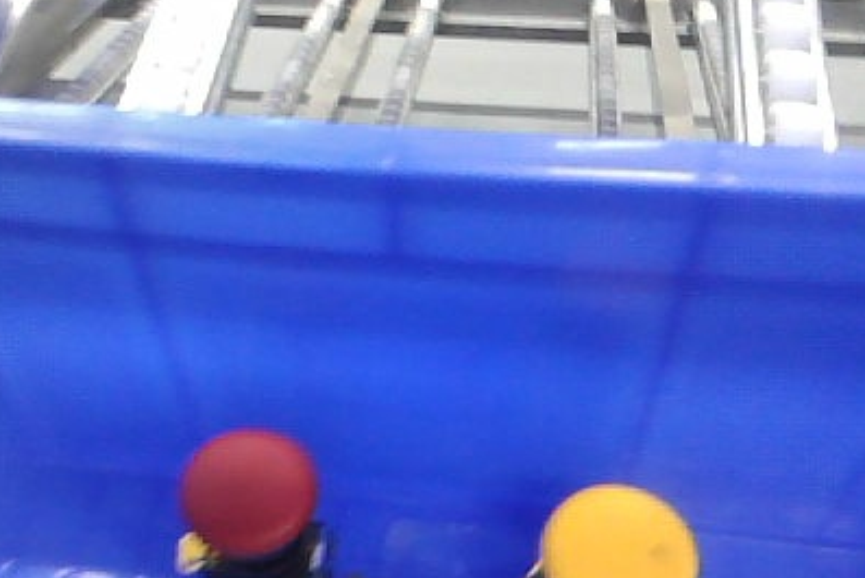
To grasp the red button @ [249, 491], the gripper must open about 3.6 cm.
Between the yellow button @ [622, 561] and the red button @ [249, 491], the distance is 9.7 cm.
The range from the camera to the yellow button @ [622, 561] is 26.3 cm.
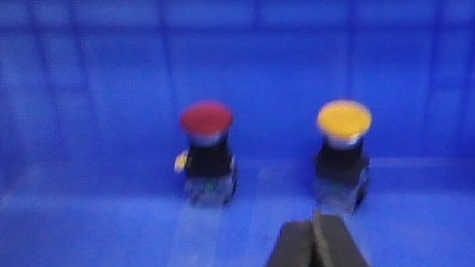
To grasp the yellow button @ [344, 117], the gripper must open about 3.6 cm.
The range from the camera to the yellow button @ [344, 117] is 39.5 cm.
